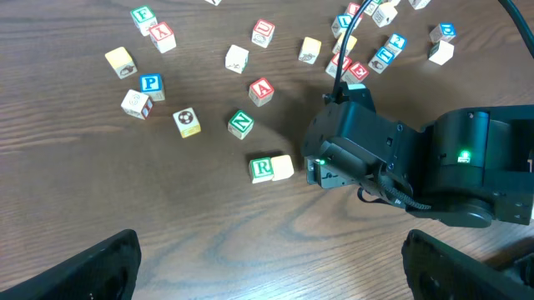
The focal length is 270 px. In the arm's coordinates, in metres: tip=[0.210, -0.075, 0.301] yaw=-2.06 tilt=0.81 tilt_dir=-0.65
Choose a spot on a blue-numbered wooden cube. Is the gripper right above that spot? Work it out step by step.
Blue-numbered wooden cube: at (151, 82)
Where the gripper would land: (230, 246)
Error right in the picture ≈ -0.132 m
Error up in the picture ≈ 0.230 m
Picture right, in the arm's axes = (cos(yaw), sin(yaw)) = (cos(-2.06), sin(-2.06)) = (-0.470, -0.883)
Picture up, in the arm's axes = (-sin(yaw), cos(yaw)) = (0.883, -0.470)
Move = error right * picture right + error up * picture up = -0.132 * (-0.470, -0.883) + 0.230 * (0.883, -0.470) = (0.265, 0.008) m
Goal = tip + move = (0.210, -0.075) + (0.265, 0.008) = (0.475, -0.067) m
Length of the move = sqrt(0.265^2 + 0.008^2) = 0.265 m
Lined up (within 0.02 m)? 0.265 >= 0.02, so no
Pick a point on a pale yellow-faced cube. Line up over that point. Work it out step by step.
Pale yellow-faced cube: at (310, 49)
Where the gripper would land: (230, 246)
Error right in the picture ≈ 0.120 m
Error up in the picture ≈ 0.324 m
Picture right, in the arm's axes = (cos(yaw), sin(yaw)) = (cos(-2.06), sin(-2.06)) = (-0.470, -0.883)
Picture up, in the arm's axes = (-sin(yaw), cos(yaw)) = (0.883, -0.470)
Move = error right * picture right + error up * picture up = 0.120 * (-0.470, -0.883) + 0.324 * (0.883, -0.470) = (0.230, -0.258) m
Goal = tip + move = (0.210, -0.075) + (0.230, -0.258) = (0.440, -0.333) m
Length of the move = sqrt(0.230^2 + (-0.258)^2) = 0.346 m
Lined up before the move (within 0.02 m)? 0.346 >= 0.02, so no
